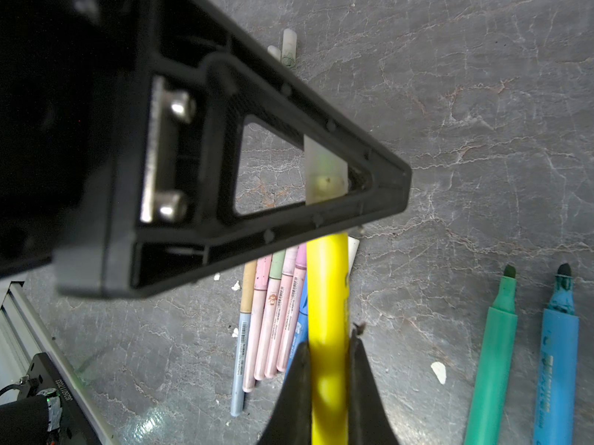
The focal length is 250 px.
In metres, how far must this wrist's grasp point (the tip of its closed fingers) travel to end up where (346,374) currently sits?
0.016

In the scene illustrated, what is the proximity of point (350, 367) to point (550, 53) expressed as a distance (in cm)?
23.4

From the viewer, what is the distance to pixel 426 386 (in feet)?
0.530

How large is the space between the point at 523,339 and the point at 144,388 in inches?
14.25

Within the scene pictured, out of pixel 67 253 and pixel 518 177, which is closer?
pixel 67 253

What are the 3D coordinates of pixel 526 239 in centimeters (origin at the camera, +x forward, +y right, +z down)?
(14.4, 14.7, 1.0)

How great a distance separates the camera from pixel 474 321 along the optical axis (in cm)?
15.3

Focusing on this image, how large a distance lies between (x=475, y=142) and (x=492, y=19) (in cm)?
9.9

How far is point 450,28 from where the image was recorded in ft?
0.634

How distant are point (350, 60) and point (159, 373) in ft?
1.212

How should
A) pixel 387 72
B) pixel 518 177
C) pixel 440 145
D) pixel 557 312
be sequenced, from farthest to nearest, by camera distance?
pixel 387 72 → pixel 440 145 → pixel 518 177 → pixel 557 312

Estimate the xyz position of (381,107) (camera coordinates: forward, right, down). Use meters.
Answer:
(0.214, 0.077, -0.096)

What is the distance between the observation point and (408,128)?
0.198 metres

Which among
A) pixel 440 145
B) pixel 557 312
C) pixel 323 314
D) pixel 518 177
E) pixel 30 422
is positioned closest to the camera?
pixel 323 314

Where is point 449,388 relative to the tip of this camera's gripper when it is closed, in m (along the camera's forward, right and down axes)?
(0.059, 0.087, 0.053)

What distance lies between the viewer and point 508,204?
6.00 inches

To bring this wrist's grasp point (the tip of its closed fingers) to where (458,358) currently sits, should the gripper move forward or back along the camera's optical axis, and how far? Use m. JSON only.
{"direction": "forward", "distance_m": 0.059}

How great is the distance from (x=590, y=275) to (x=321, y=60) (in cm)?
27.4

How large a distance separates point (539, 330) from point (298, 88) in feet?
0.604

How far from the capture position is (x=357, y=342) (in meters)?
0.084

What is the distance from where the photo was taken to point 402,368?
17.1cm

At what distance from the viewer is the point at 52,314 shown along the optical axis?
457 mm

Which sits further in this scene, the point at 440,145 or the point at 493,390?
the point at 440,145

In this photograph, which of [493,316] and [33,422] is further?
[33,422]

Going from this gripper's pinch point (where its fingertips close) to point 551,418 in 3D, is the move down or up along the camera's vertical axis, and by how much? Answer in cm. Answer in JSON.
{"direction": "down", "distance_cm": 4.8}

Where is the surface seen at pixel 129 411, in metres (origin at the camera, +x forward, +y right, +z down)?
(0.315, -0.184, 0.196)

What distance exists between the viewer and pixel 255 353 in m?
0.228
